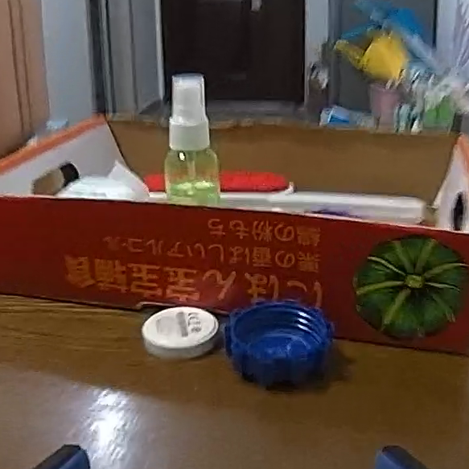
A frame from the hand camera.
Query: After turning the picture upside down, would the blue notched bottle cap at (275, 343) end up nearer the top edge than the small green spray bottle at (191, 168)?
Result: Yes.
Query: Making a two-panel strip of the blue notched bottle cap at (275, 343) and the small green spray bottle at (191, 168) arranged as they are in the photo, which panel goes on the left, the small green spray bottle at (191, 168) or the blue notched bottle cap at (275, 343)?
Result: The small green spray bottle.
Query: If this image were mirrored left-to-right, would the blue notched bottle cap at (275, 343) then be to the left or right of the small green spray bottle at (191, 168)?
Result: Left.
